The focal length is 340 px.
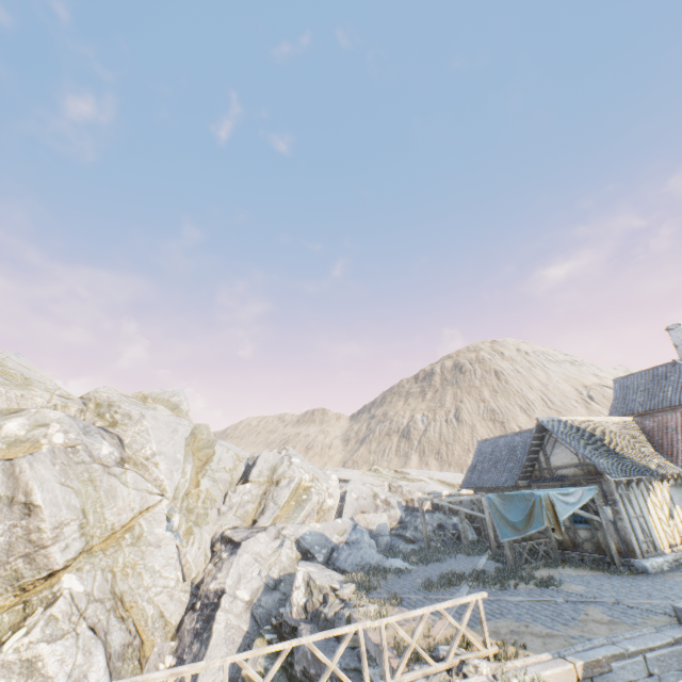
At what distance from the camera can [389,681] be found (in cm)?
652

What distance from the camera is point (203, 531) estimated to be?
64.4 feet

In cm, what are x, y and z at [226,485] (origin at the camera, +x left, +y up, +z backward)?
(815, -1027, -2425)

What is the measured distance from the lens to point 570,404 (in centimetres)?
7900

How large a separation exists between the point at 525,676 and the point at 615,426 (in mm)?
16775

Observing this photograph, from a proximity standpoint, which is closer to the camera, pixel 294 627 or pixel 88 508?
pixel 294 627

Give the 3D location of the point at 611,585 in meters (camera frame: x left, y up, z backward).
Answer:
(-9.56, -8.65, -12.06)

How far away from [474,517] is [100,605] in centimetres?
2295

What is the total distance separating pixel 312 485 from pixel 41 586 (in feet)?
48.4

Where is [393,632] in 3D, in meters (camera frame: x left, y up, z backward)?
(-1.51, -8.33, -9.75)

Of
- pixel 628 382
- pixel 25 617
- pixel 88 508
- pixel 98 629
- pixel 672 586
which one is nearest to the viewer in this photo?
pixel 672 586

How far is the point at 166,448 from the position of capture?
21891 millimetres

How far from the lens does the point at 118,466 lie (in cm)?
1897

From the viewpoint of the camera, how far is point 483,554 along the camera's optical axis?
18953 mm

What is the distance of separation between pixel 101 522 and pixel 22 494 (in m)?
3.49

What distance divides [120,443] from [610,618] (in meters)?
23.8

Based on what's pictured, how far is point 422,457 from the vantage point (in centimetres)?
7781

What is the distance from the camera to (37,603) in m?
13.2

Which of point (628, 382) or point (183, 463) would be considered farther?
point (628, 382)

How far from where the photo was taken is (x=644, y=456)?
16688 mm

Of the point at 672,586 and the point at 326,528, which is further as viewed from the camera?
the point at 326,528

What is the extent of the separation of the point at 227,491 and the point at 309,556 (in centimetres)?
804

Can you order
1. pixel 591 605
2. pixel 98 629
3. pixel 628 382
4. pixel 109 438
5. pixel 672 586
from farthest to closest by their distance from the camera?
pixel 628 382 → pixel 109 438 → pixel 98 629 → pixel 672 586 → pixel 591 605
